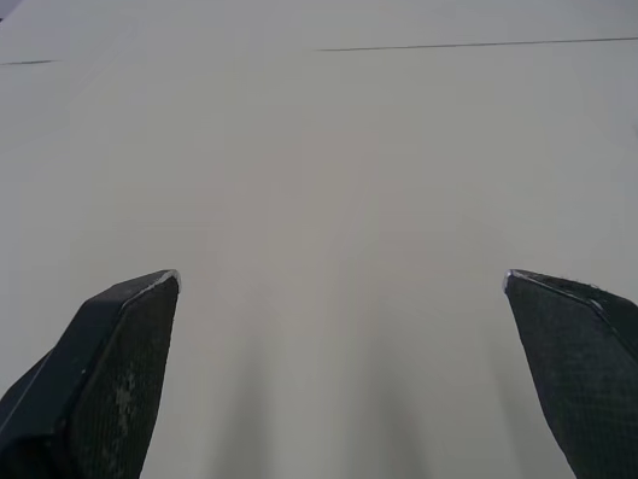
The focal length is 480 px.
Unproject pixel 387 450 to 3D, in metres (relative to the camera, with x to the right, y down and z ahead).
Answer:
(0.019, 0.059, 0.134)

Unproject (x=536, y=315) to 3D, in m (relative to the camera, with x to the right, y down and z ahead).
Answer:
(0.040, 0.014, 0.090)

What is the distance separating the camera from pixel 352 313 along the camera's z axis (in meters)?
0.17

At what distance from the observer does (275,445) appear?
0.14 m

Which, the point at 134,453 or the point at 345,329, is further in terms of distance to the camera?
the point at 345,329

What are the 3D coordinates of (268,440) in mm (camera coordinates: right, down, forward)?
(-15, 59, 138)

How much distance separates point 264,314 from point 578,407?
10.9 centimetres

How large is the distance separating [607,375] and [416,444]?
0.252ft

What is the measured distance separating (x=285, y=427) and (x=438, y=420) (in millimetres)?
45

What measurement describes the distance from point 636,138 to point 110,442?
0.843ft

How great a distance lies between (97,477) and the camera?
60 millimetres

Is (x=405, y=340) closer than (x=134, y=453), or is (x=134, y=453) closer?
(x=134, y=453)

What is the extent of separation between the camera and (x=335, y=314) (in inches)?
6.53

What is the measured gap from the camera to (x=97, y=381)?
0.06m

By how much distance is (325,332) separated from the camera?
0.530 feet

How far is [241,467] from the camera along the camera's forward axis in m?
0.13

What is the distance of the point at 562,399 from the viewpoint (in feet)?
0.27

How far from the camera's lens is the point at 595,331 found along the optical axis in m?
0.07

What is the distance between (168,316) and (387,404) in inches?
3.11

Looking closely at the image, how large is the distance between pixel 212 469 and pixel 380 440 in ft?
0.16

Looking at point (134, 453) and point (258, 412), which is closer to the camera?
point (134, 453)
